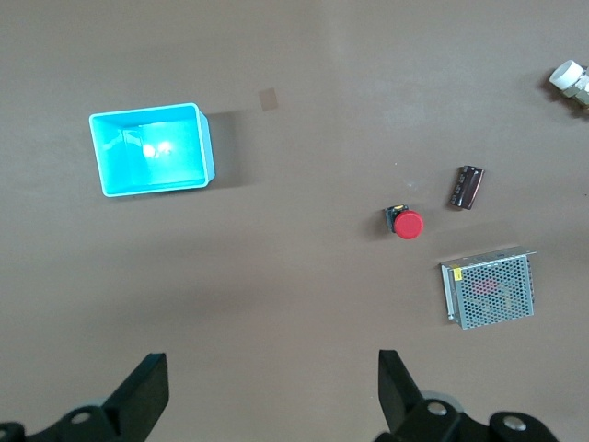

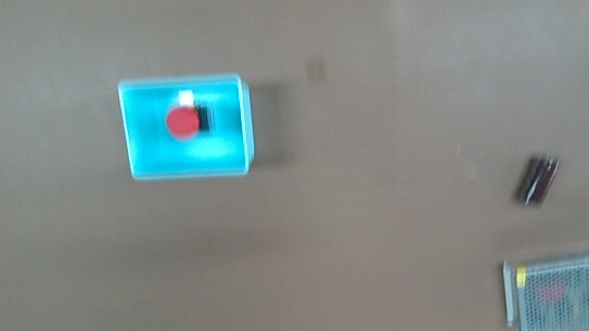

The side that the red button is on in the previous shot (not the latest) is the right.
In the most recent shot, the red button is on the left.
